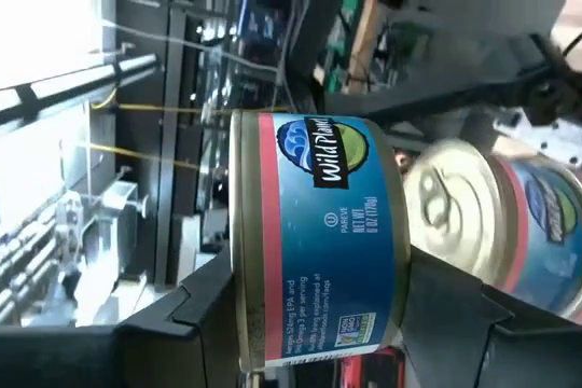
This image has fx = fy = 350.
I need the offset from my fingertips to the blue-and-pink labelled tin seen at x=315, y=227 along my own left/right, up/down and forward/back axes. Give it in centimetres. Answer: Left 0.3cm, up 2.0cm and back 2.0cm.
